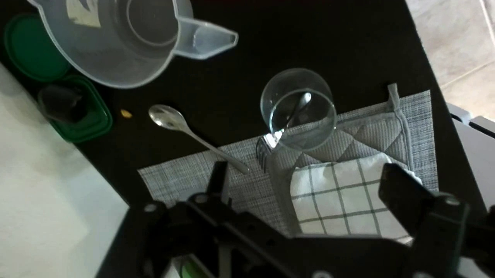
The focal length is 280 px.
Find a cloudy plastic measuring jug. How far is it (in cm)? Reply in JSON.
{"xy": [112, 61], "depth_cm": 31.7}
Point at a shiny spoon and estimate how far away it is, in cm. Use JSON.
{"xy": [173, 121], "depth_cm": 40.8}
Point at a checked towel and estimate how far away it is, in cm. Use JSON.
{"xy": [340, 197], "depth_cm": 39.2}
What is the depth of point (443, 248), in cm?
8.2
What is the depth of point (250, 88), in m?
0.395
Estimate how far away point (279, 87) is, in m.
0.377
